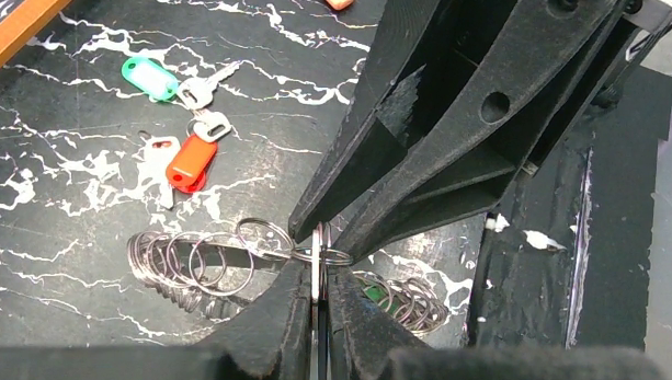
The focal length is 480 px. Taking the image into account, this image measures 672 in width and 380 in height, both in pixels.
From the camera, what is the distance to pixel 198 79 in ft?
1.174

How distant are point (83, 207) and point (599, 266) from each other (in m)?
0.367

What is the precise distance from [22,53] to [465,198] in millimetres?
347

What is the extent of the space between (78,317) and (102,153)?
113 millimetres

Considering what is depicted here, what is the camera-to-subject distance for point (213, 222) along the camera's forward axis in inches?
12.79

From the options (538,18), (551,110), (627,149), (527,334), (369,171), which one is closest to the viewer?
(538,18)

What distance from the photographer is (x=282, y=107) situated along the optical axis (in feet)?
1.182

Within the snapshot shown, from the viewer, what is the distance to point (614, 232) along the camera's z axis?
1.165 feet

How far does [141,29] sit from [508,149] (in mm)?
313

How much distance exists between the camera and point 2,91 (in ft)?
1.117

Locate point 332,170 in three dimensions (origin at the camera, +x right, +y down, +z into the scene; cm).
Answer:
(-0.1, -0.7, 16.8)

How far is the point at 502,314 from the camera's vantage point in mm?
328

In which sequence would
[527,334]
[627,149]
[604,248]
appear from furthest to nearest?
[627,149], [604,248], [527,334]

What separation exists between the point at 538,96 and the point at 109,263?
0.278 metres

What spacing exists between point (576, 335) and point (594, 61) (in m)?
0.238

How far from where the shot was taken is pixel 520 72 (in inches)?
5.22

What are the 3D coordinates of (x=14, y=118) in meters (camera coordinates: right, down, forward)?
(-0.231, -0.051, 0.334)

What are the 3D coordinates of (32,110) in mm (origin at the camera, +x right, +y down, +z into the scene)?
(-220, -58, 338)

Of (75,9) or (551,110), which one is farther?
(75,9)

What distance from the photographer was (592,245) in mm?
350

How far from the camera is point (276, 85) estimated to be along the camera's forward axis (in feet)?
1.201

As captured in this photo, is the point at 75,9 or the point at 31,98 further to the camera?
the point at 75,9

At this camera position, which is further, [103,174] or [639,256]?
[639,256]
